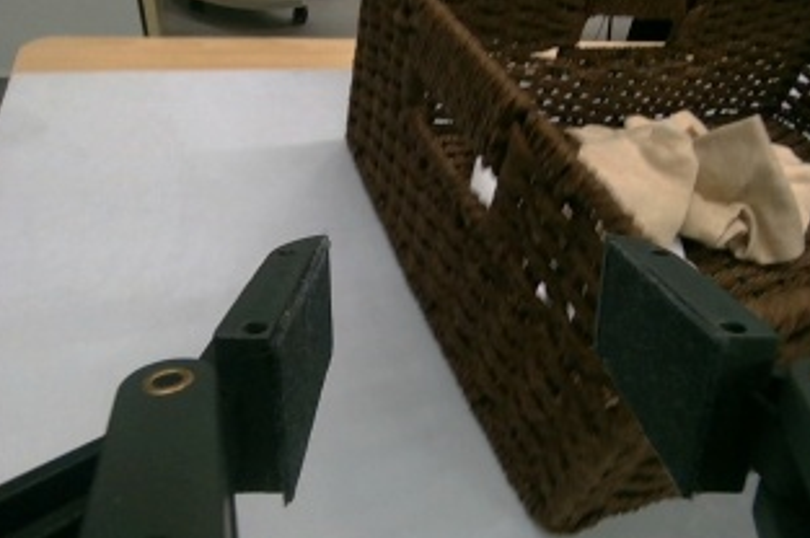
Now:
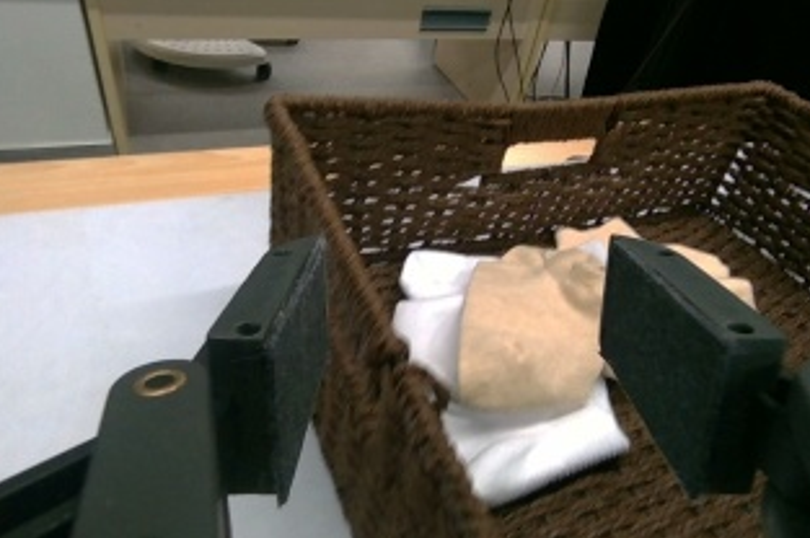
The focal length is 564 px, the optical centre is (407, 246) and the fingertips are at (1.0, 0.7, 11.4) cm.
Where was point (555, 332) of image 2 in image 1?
[635, 186]
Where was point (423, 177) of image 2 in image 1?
[503, 41]
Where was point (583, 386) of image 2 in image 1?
[665, 238]
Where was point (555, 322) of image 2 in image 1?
[635, 178]
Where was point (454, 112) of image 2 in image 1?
out of view
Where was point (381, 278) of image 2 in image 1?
[453, 144]
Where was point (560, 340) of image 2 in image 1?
[641, 193]
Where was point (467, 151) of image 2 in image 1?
[547, 17]
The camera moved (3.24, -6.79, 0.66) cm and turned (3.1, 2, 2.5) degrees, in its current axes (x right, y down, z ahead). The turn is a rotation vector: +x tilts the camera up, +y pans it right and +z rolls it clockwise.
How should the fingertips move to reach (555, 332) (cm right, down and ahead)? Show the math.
Same point in image 1: (635, 186)
Lens distortion: small
With the camera's turn undone = (635, 186) rotated by (-3.1, -2, -2.5) degrees = (609, 208)
Shift in y = 208 - 332 = -124 px
Pixels from centre = 208 - 246 = -38 px
Depth = (focal length * move down - pixels from centre * move ahead) / shift = (564 * (-6.79) - (-38) * 0.66) / (-124) = (-3829.56 - (-25.08)) / (-124) = -3804.48 / (-124) = 30.7 cm
Right of the camera = (x - centre x) * depth / focal length = (555 - 407) * 30.7 / 564 = 8.1 cm
Down from the camera = (y - centre y) * depth / focal length = (332 - 246) * 30.7 / 564 = 4.7 cm
Offset = (right, down, depth) - fingertips = (8.1, 4.7, 30.7) - (1.0, 0.7, 11.4) = (7.1, 4.0, 19.3) cm
Would the fingertips close on that exact spot? no
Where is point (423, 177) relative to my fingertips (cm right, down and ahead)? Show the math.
Same point in image 1: (503, 41)
Lens distortion: small
With the camera's turn undone = (503, 41) rotated by (-3.1, -2, -2.5) degrees = (473, 72)
Shift in y = 72 - 177 = -105 px
Pixels from centre = 72 - 246 = -174 px
Depth = (focal length * move down - pixels from centre * move ahead) / shift = (564 * (-6.79) - (-174) * 0.66) / (-105) = (-3829.56 - (-114.84)) / (-105) = -3714.72 / (-105) = 35.4 cm
Right of the camera = (x - centre x) * depth / focal length = (423 - 407) * 35.4 / 564 = 1.0 cm
Down from the camera = (y - centre y) * depth / focal length = (177 - 246) * 35.4 / 564 = -4.3 cm
Offset = (right, down, depth) - fingertips = (1.0, -4.3, 35.4) - (1.0, 0.7, 11.4) = (0.0, -5.0, 24.0) cm
Would the fingertips close on that exact spot? no
